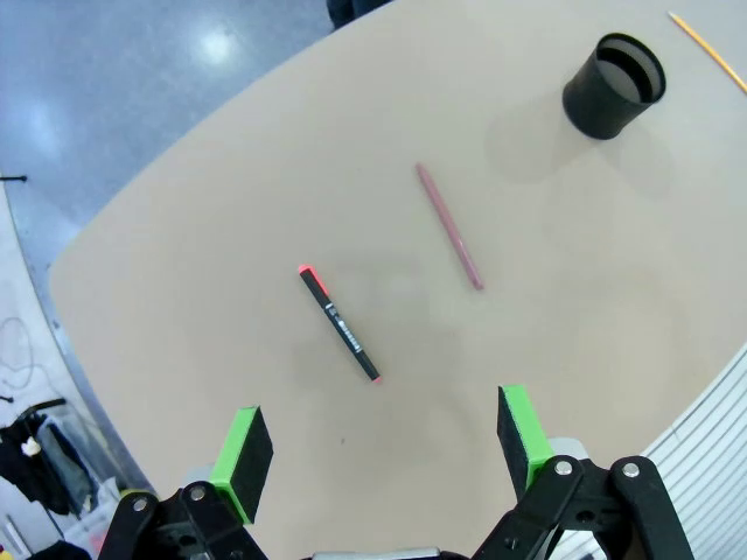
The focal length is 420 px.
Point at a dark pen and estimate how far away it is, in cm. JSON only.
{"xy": [340, 323], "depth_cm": 40.9}
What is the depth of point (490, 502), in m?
0.403
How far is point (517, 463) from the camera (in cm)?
11.9
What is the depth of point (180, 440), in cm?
42.7
